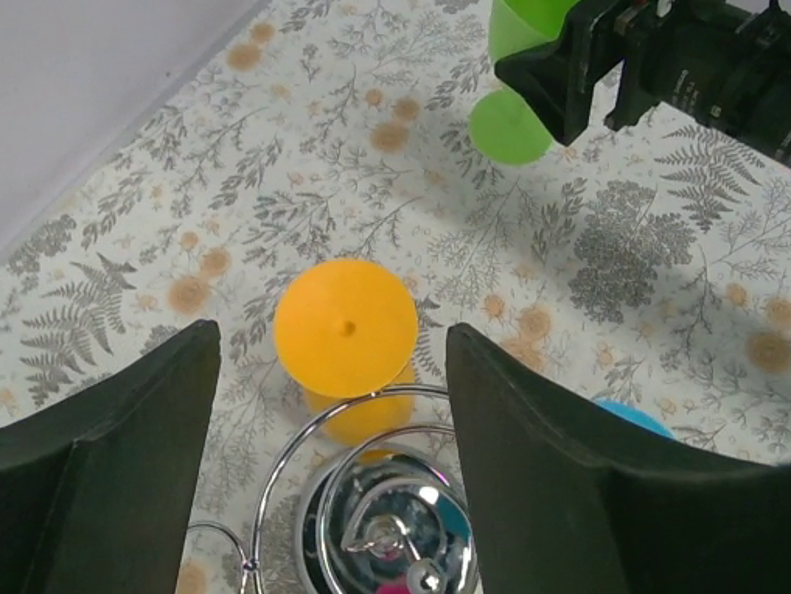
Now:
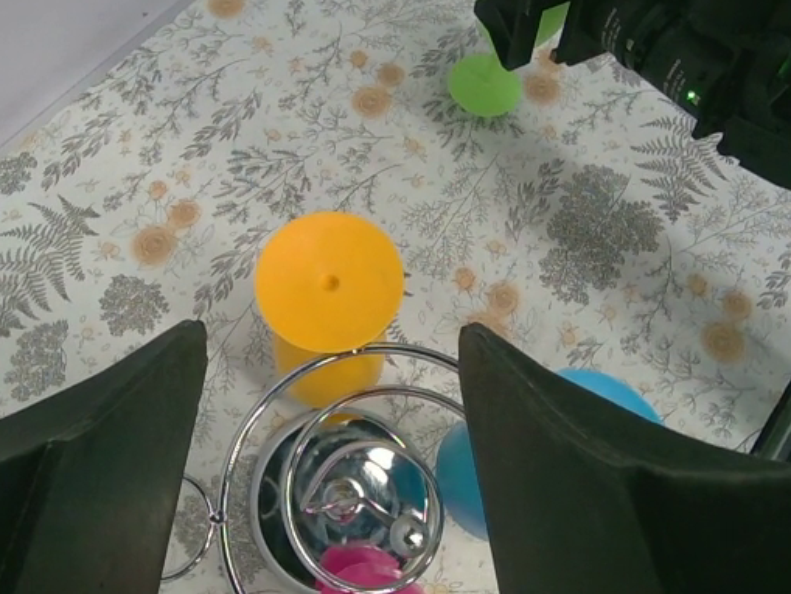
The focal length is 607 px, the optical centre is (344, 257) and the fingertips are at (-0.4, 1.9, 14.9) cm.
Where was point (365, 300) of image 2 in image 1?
[382, 343]
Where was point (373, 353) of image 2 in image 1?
[395, 394]
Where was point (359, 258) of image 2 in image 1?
[373, 303]
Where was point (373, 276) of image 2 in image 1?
[388, 318]
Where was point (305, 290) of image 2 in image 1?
[322, 336]
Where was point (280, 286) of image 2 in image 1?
[298, 335]
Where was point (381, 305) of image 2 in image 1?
[397, 347]
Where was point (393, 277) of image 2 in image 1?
[408, 318]
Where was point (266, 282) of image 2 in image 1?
[284, 331]
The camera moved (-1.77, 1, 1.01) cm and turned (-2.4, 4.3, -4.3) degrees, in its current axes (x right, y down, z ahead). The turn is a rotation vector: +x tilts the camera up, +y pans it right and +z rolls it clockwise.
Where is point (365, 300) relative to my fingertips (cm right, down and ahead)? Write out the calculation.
In image 1: (382, 343)
Lens distortion: small
With the camera's turn undone = (382, 343) rotated by (2.4, -4.3, 4.3) degrees = (331, 318)
Shift in x = 331 - 365 = -34 px
Pixels from centre = 331 - 344 = -13 px
Depth = (focal length · move right - pixels from centre · move ahead) / shift = (607 · (-1.77) - (-13) · 1.01) / (-34) = (-1074.39 - (-13.13)) / (-34) = -1061.26 / (-34) = 31.2 cm
Right of the camera = (x - centre x) · depth / focal length = (365 - 344) · 31.2 / 607 = 1.1 cm
Down from the camera = (y - centre y) · depth / focal length = (300 - 257) · 31.2 / 607 = 2.2 cm
From the fingertips = (right, down, depth) - fingertips = (1.1, 2.2, 31.2) - (-0.4, 1.9, 14.9) = (1.5, 0.3, 16.3) cm
Between the fingers? no
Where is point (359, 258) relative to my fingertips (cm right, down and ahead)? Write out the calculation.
In image 1: (373, 303)
Lens distortion: small
With the camera's turn undone = (373, 303) rotated by (2.4, -4.3, 4.3) degrees = (325, 278)
Shift in x = 325 - 359 = -34 px
Pixels from centre = 325 - 344 = -19 px
Depth = (focal length · move right - pixels from centre · move ahead) / shift = (607 · (-1.77) - (-19) · 1.01) / (-34) = (-1074.39 - (-19.19)) / (-34) = -1055.2 / (-34) = 31.0 cm
Right of the camera = (x - centre x) · depth / focal length = (359 - 344) · 31.0 / 607 = 0.8 cm
Down from the camera = (y - centre y) · depth / focal length = (258 - 257) · 31.0 / 607 = 0.1 cm
From the fingertips = (right, down, depth) - fingertips = (0.8, 0.1, 31.0) - (-0.4, 1.9, 14.9) = (1.2, -1.8, 16.1) cm
Between the fingers? no
